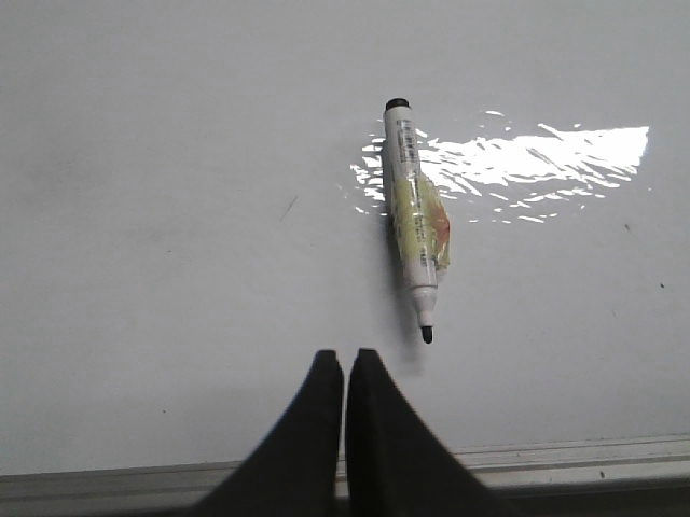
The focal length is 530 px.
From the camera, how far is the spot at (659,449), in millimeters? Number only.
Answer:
247
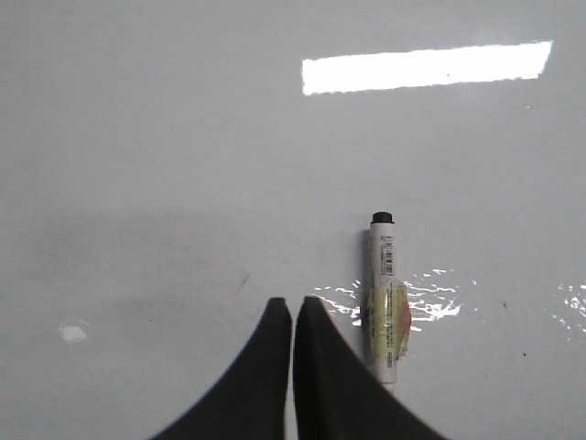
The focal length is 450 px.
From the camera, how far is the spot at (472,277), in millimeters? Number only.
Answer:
316
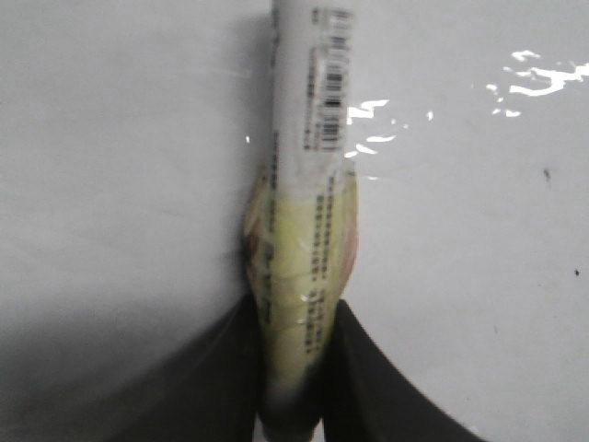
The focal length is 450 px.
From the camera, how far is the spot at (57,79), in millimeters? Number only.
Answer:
101
